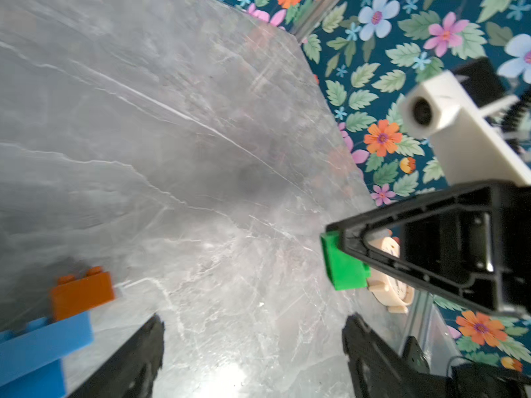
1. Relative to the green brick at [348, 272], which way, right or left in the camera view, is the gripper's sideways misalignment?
left
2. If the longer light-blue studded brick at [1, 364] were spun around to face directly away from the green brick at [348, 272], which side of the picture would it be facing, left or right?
left
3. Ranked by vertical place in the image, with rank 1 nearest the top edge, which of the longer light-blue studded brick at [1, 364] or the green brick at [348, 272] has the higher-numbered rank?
the longer light-blue studded brick
